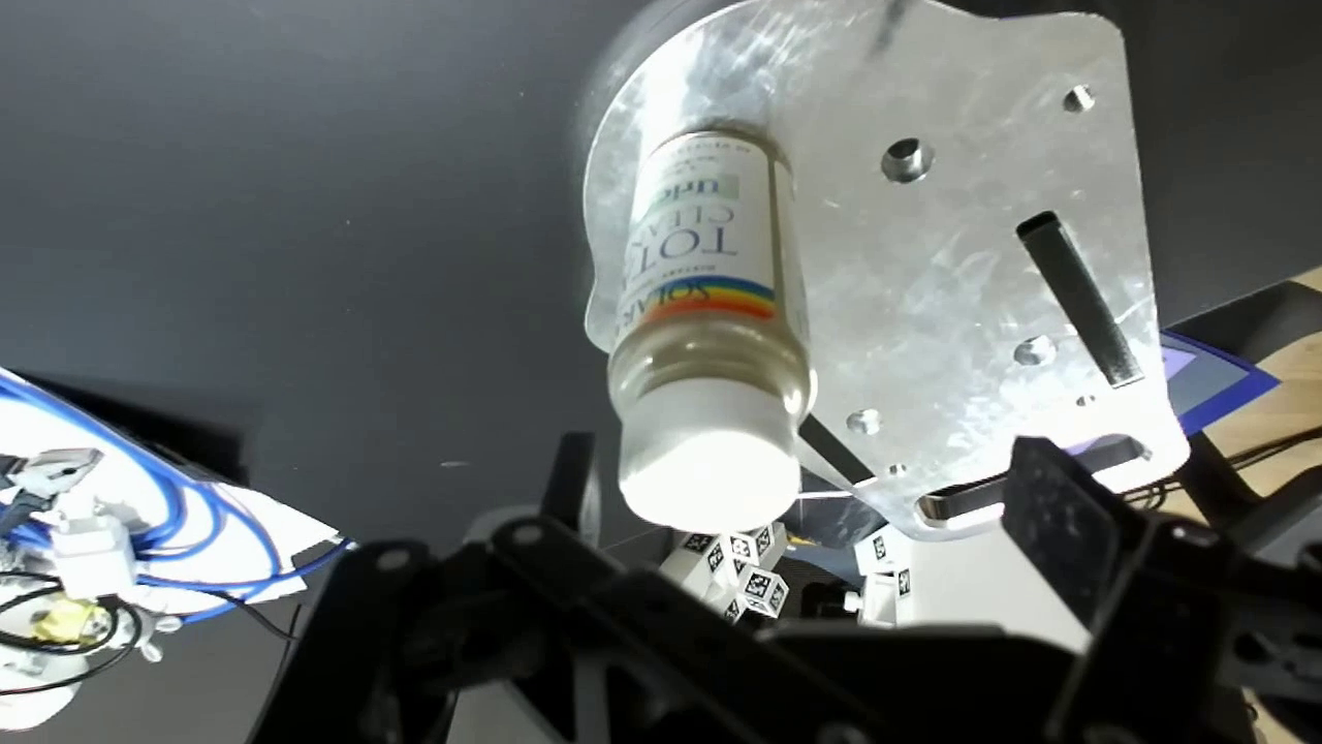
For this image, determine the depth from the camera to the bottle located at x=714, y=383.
16.1 centimeters

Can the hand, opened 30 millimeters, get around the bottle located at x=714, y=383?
no

